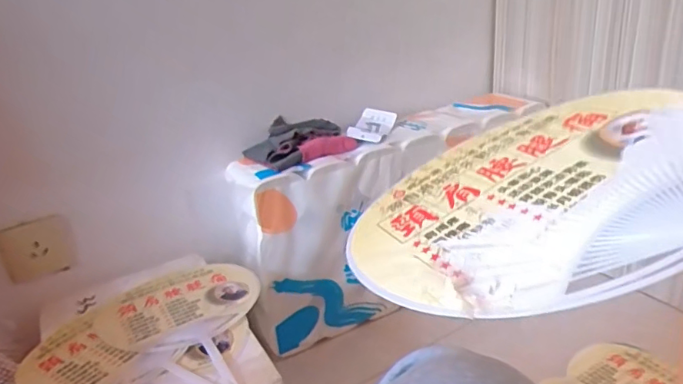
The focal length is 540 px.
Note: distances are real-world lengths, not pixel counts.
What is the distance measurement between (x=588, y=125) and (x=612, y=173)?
0.229ft

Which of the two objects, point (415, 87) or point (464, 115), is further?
point (415, 87)

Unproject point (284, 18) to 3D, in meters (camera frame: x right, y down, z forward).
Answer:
(-0.104, -0.319, 0.991)

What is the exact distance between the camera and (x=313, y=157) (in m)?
0.864

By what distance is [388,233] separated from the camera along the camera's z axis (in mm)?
327

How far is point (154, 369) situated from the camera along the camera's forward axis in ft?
2.109

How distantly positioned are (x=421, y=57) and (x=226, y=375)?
0.806 m

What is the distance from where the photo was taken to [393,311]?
3.262ft

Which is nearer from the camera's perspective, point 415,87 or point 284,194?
point 284,194

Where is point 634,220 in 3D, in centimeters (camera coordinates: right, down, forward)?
(13.8, 1.4, 25.4)

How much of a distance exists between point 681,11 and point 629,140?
67.3cm

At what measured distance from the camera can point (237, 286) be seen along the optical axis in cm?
78.0

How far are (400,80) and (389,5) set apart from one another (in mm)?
157

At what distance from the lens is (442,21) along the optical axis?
44.86 inches

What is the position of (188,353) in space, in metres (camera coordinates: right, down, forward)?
(-0.187, 0.198, 0.660)

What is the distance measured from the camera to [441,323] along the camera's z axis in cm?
98.9

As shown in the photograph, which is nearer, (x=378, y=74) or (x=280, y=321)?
(x=280, y=321)

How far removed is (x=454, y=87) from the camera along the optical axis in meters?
1.197

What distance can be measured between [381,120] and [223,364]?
21.03 inches

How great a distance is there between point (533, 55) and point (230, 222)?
67.9 centimetres

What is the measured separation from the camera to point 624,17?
906 millimetres

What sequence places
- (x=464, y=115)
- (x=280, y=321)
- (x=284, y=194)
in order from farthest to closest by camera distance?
(x=464, y=115) > (x=280, y=321) > (x=284, y=194)

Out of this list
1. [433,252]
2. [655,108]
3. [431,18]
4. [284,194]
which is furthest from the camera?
[431,18]
